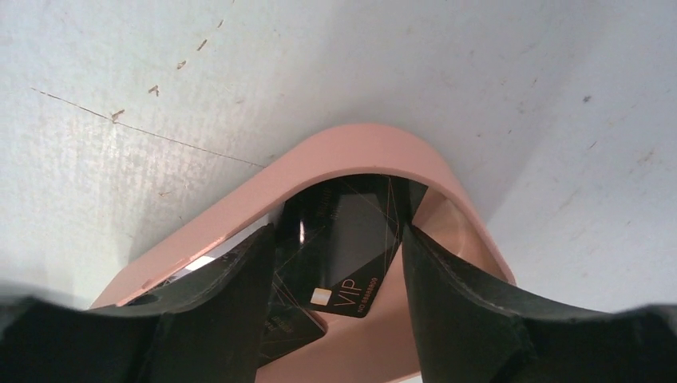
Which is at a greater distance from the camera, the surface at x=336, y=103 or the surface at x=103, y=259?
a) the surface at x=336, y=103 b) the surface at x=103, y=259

b)

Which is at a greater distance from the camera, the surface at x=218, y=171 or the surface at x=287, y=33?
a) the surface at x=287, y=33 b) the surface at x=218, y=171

b)

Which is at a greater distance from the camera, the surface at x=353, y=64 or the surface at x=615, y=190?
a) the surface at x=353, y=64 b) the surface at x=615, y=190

b)

